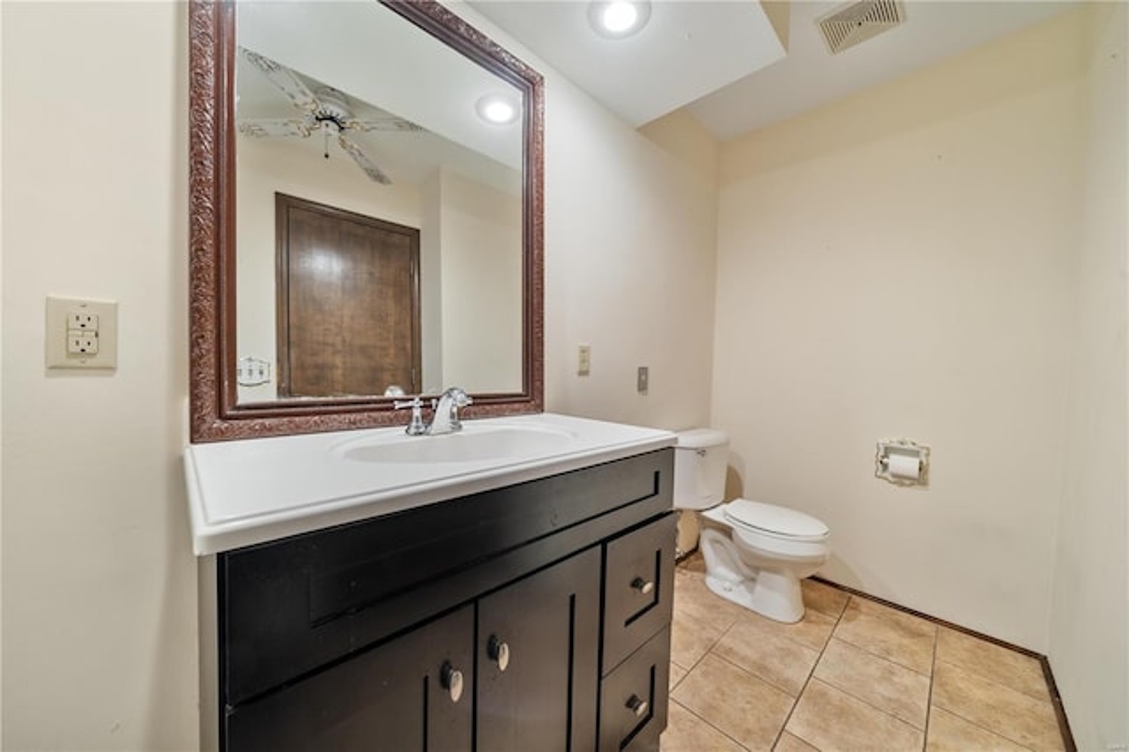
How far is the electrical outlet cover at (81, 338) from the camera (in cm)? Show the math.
Edges: (81, 299), (81, 369)
Actual size ≈ 11.5 cm
Size in the image = 369 - 299 = 70 px
Focal length ≈ 400 px
Distance from the camera = focal length · actual size / size in the image = 400 · 11.5 / 70 = 65.7 cm
